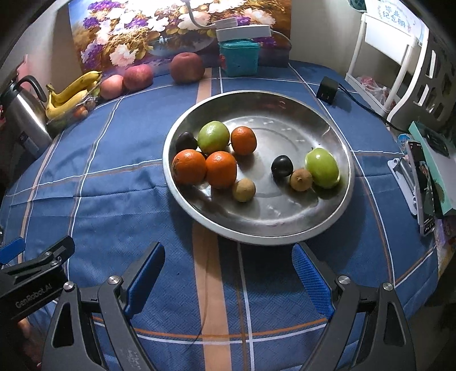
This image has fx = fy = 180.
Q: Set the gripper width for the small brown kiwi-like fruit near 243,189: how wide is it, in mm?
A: approximately 24 millimeters
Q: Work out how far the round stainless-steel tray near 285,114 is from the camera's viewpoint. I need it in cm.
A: approximately 24.5 centimeters
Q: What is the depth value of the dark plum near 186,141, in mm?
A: approximately 197 millimeters
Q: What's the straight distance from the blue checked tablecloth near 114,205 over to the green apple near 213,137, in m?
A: approximately 0.154 meters
